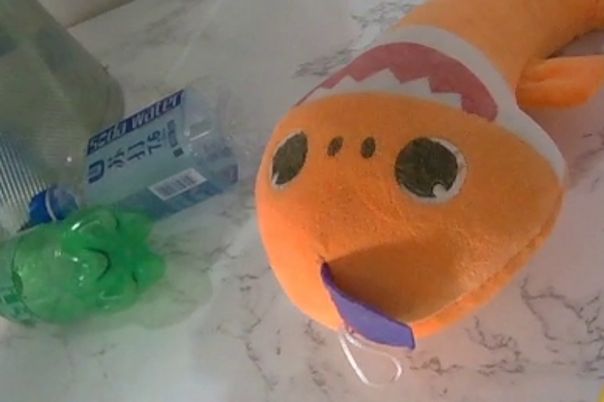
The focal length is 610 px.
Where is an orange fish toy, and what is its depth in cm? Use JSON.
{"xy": [410, 181], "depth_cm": 20.3}
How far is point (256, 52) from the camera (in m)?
0.448
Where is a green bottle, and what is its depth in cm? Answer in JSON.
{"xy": [78, 267], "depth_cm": 32.7}
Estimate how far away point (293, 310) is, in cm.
30.6
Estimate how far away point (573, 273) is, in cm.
24.4
